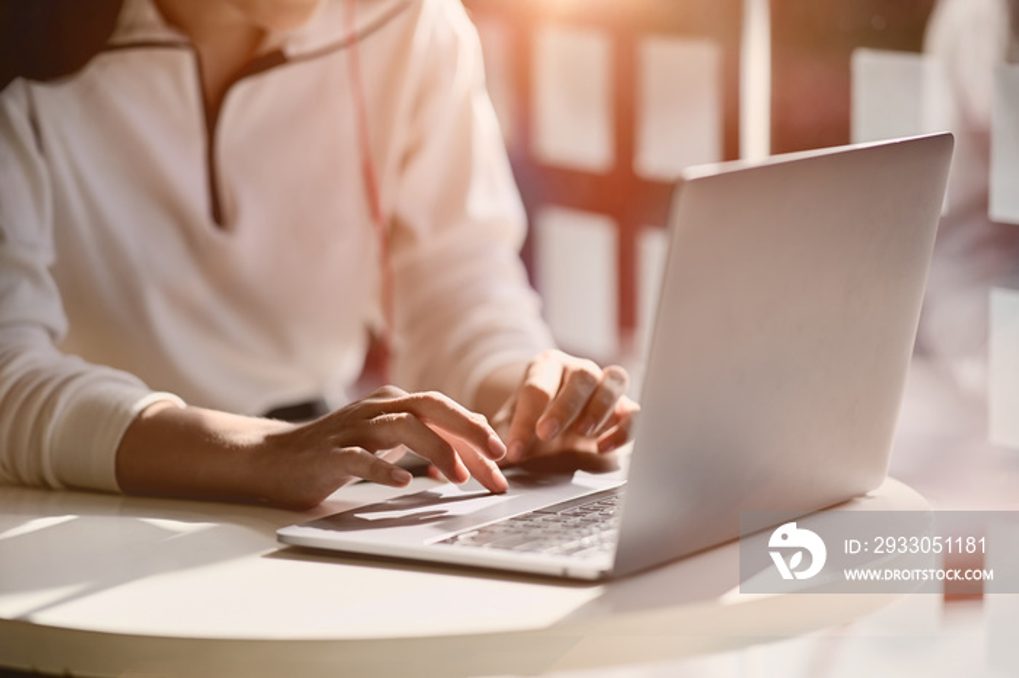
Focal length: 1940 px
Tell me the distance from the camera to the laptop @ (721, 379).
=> roughly 1.044 m
